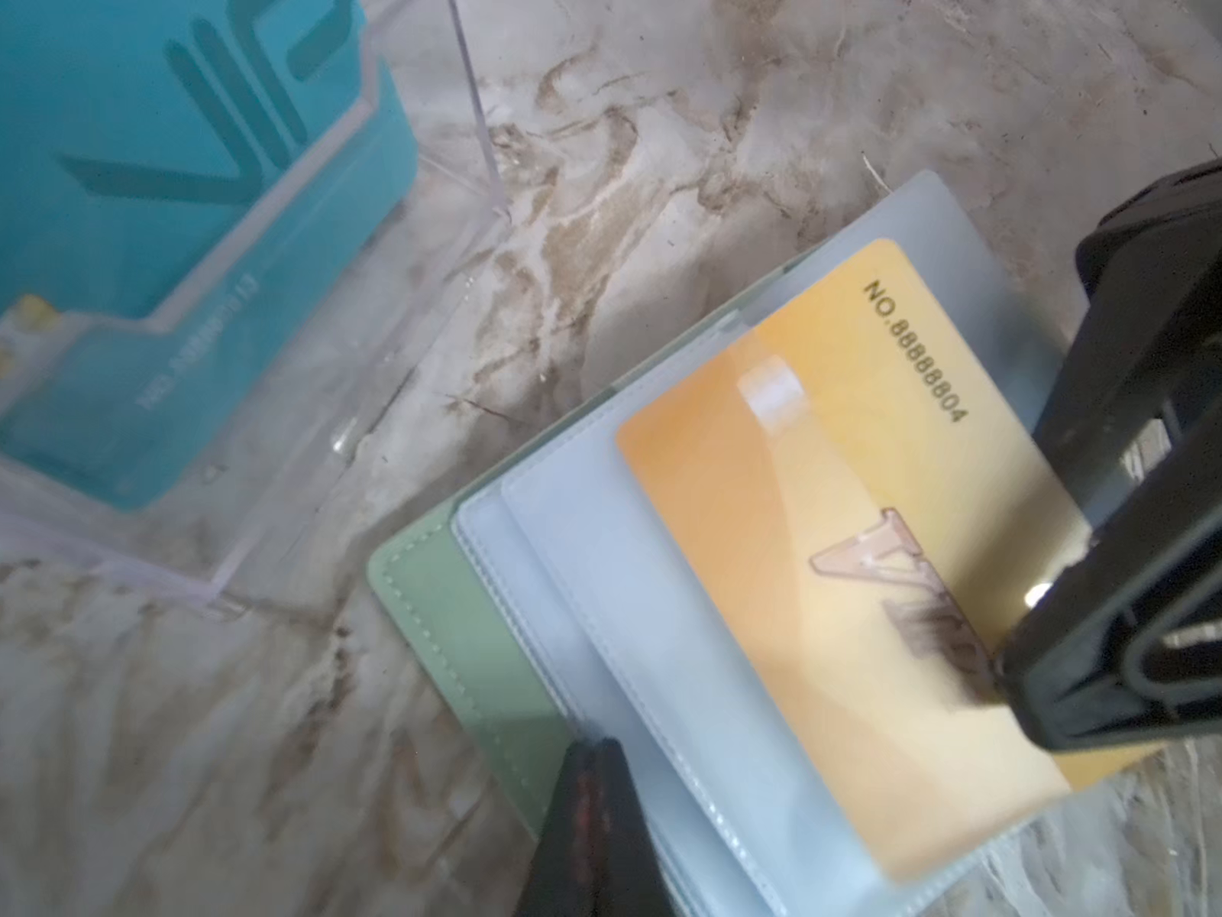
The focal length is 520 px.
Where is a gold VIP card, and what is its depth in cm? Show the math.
Position in the image: (858, 498)
Edges: (751, 659), (1051, 472)
Apparent size = sqrt((1051 - 751)^2 + (659 - 472)^2) = 354 px
True size ≈ 5.8 cm
Depth = focal length * true size / apparent size = 520 * 5.8 / 354 = 8.5 cm
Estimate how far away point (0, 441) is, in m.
0.068
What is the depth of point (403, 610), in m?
0.099
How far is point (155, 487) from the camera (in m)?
0.088
